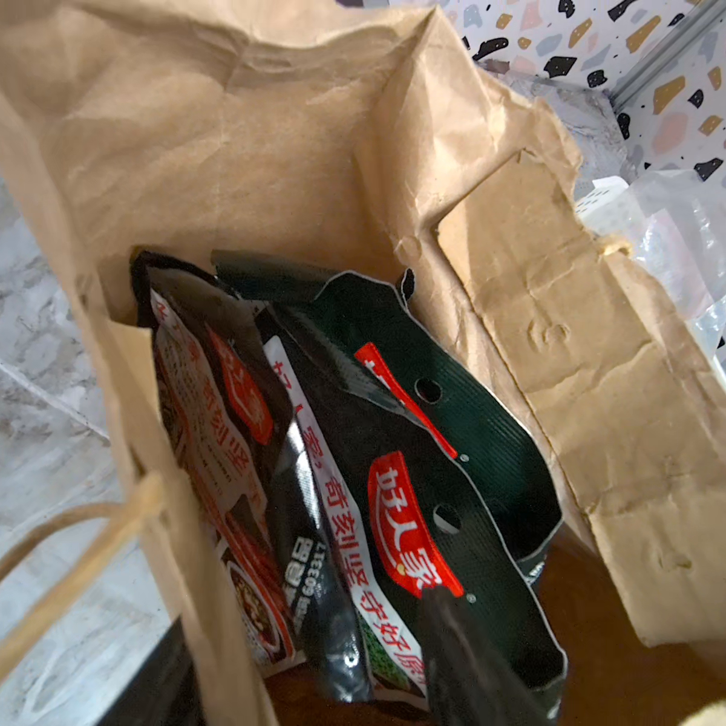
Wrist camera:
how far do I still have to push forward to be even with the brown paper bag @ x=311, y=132 4.2 in
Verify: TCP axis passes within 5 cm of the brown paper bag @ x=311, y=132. no
